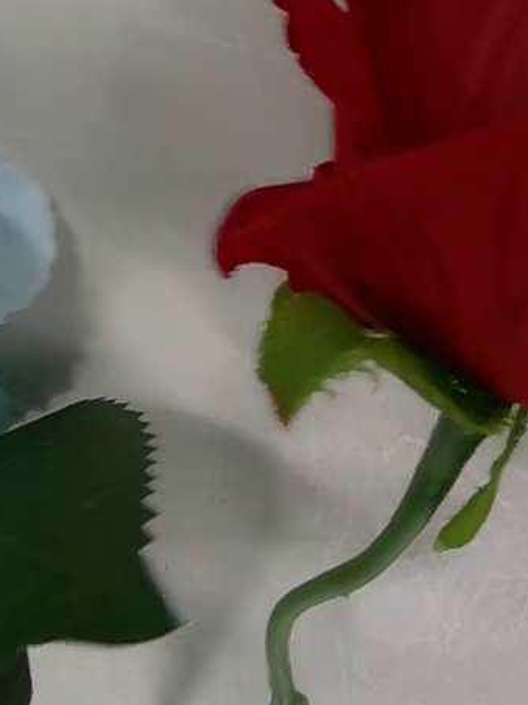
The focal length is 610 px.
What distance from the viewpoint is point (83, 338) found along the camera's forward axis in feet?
0.406

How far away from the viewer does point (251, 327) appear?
0.384 ft

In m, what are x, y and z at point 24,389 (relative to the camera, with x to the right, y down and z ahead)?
(-0.051, 0.008, 0.131)

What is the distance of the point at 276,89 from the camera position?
0.099m

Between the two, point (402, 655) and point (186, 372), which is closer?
point (186, 372)

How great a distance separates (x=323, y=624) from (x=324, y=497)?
3.7 cm

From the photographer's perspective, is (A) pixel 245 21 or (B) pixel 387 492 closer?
(A) pixel 245 21

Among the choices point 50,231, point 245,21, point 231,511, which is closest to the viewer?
point 245,21

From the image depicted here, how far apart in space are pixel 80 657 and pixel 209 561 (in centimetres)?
5.2

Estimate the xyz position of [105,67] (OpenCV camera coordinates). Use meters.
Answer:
(-0.027, -0.048, 0.101)

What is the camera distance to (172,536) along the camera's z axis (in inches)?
5.58

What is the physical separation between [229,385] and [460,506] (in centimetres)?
5.4

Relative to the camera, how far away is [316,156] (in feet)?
0.335

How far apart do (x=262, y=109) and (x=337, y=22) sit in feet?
0.059

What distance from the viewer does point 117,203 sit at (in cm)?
11.1

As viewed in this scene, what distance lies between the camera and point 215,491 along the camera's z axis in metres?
0.135

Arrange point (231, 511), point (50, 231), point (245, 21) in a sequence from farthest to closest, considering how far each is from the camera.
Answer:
point (231, 511) > point (50, 231) > point (245, 21)

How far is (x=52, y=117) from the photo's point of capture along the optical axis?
10.6 centimetres

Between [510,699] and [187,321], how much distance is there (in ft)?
0.390

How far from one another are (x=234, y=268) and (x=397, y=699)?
116 mm

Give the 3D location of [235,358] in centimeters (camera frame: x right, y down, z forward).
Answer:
(-0.5, 0.1, 12.0)

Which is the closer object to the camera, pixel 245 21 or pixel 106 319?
pixel 245 21

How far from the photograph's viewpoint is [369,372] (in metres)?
0.118
